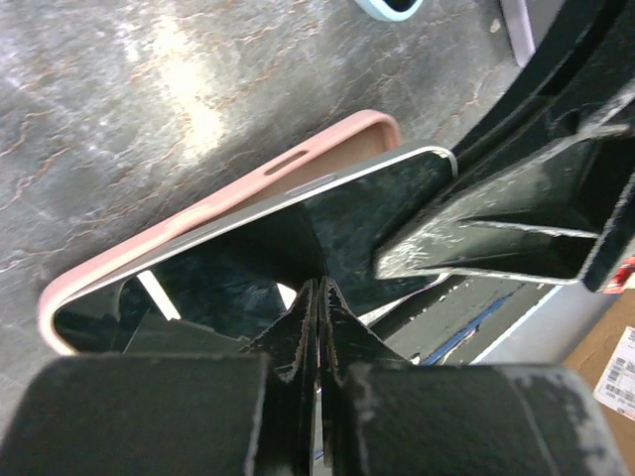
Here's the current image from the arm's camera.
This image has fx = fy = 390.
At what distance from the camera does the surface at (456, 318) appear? 31.1 centimeters
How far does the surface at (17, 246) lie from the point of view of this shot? 11.6 centimeters
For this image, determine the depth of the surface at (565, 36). 12.6 centimeters
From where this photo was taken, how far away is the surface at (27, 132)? 10.6 centimeters
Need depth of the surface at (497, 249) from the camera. 15.3 centimeters
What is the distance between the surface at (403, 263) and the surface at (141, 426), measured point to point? 13.0 centimeters
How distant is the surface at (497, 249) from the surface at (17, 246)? 16.6 centimeters
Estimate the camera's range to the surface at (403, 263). 15.2 centimeters
